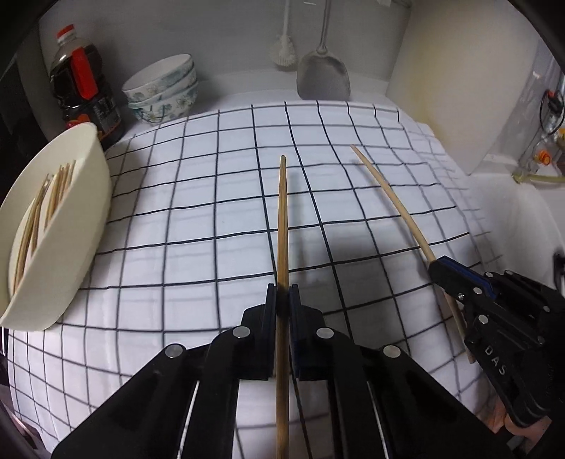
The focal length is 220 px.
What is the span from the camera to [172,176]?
0.713 ft

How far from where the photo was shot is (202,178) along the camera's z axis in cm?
21.6

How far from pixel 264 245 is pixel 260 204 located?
0.043m

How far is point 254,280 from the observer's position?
0.164 m

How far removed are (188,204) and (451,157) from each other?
1.351ft

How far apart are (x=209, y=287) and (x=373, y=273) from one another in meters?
0.135

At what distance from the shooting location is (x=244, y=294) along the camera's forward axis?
0.518 ft

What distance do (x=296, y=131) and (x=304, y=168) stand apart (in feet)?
0.228

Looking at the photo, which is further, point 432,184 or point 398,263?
point 432,184

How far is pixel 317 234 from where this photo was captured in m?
0.187

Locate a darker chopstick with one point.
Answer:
(282, 219)

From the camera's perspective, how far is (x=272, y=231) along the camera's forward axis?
187mm

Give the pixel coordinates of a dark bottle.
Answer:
[84, 88]

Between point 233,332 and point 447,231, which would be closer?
point 233,332

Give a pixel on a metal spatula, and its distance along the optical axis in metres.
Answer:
(323, 78), 0.268 metres

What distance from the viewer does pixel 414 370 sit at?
5.3 cm

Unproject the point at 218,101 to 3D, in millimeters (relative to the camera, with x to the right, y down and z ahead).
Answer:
(-114, -240, 321)

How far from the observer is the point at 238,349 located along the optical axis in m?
0.069

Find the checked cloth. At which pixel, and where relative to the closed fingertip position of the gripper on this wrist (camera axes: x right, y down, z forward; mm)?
[197,219], offset (-78, -50, 60)

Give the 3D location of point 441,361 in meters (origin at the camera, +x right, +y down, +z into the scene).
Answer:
(0.137, 0.108, 0.127)

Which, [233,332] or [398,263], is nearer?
[233,332]

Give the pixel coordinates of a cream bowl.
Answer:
[84,212]
